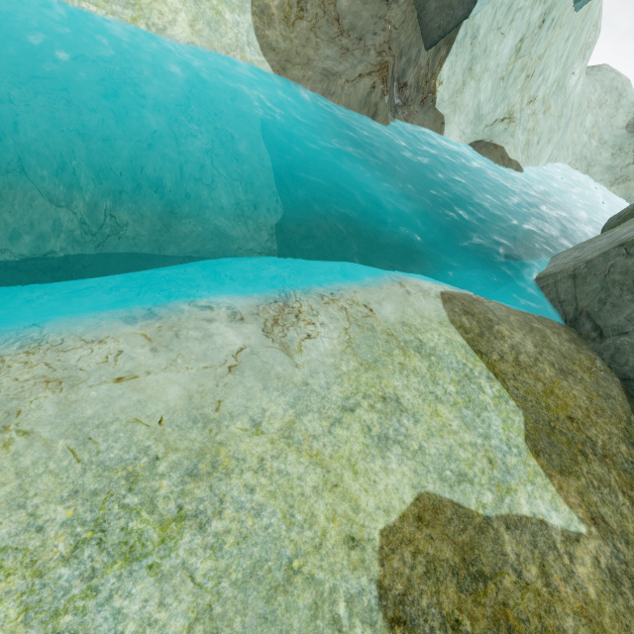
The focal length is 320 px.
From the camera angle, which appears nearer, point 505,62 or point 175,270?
point 175,270

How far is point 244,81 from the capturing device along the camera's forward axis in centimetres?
1379

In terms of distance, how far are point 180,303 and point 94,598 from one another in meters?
3.80

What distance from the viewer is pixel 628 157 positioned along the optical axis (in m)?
31.1

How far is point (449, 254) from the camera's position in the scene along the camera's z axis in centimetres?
1848

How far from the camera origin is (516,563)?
4.49 meters

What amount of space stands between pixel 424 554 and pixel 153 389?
4106 mm

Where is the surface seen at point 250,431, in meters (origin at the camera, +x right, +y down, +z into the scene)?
(-0.89, 1.52, 4.21)

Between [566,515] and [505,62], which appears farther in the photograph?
[505,62]

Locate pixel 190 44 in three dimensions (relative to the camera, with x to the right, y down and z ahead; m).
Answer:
(-5.02, -10.86, 12.61)

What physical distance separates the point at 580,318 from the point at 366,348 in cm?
808

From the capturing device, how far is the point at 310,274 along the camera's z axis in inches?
291

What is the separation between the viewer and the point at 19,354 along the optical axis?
3977mm

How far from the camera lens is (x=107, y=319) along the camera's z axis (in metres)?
4.78

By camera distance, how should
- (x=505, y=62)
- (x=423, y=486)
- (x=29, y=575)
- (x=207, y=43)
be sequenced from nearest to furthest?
(x=29, y=575)
(x=423, y=486)
(x=207, y=43)
(x=505, y=62)

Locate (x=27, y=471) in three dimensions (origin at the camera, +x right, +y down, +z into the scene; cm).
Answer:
(-288, 153, 315)

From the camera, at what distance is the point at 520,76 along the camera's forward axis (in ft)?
63.8

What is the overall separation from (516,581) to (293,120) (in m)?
17.2

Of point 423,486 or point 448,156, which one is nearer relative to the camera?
point 423,486

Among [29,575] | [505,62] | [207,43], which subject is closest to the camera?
[29,575]

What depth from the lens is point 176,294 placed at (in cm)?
573

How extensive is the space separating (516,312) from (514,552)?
6.30 metres

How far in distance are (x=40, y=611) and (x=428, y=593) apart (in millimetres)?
3962
